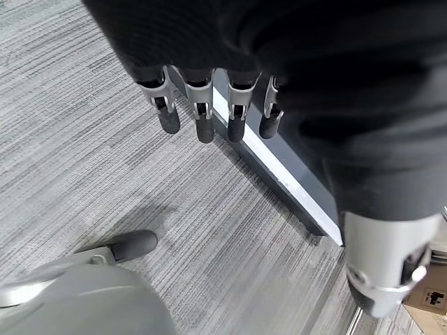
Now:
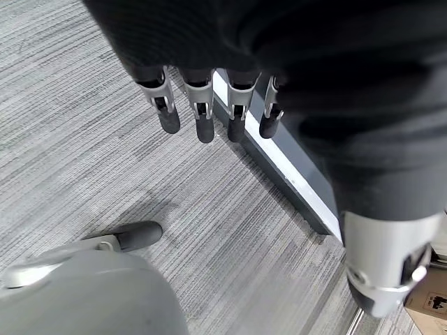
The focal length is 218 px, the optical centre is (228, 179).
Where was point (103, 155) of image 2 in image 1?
[94, 166]
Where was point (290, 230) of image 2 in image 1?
[286, 233]
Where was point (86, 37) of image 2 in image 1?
[74, 47]
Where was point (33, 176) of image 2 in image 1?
[24, 189]
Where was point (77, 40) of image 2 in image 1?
[65, 50]
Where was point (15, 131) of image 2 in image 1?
[4, 144]
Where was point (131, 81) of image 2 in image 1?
[121, 90]
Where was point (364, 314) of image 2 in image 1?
[363, 314]
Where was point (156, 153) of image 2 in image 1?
[148, 161]
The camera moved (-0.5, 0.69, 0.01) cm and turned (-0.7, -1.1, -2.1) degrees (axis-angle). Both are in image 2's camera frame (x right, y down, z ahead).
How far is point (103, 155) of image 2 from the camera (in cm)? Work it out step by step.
Same point in image 1: (94, 166)
Lens distortion: small
Without the rotation = (94, 166) rotated by (0.7, 1.1, 2.1) degrees = (100, 159)
Parallax in y = 159 - 155 = 4 px, too small to triangulate
Depth by eye ≈ 52.9 cm
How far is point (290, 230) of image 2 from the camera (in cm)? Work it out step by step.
Same point in image 1: (286, 233)
Lens distortion: small
Without the rotation = (286, 233) rotated by (0.7, 1.1, 2.1) degrees = (288, 233)
Parallax in y = 233 - 230 = 3 px, too small to triangulate
Depth by eye ≈ 67.8 cm
